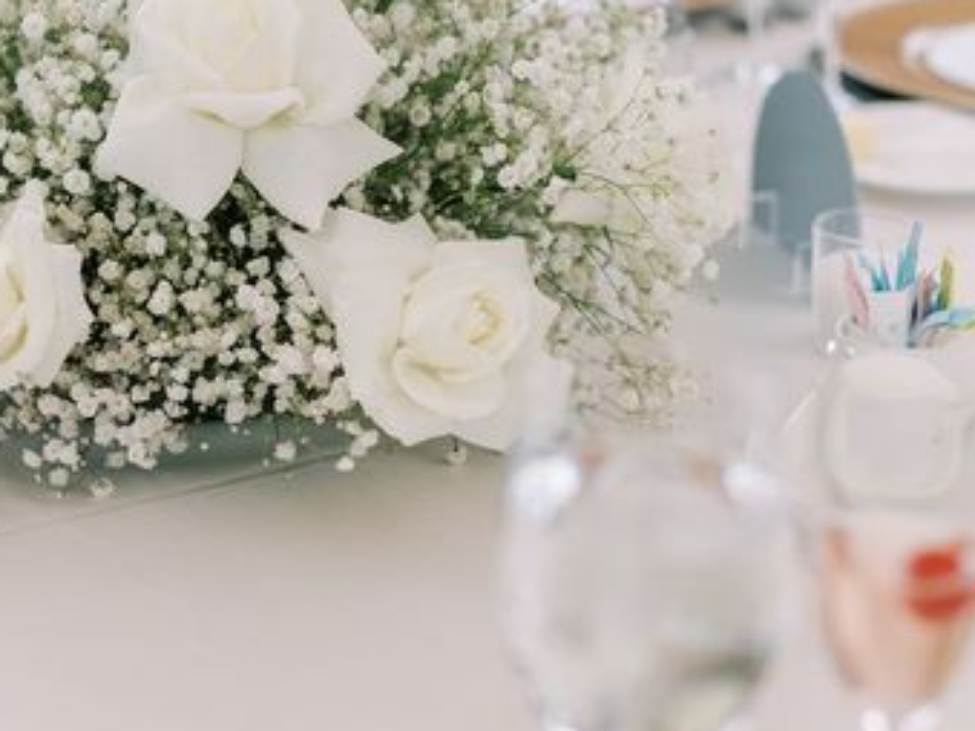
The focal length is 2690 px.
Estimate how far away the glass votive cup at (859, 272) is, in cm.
141.6
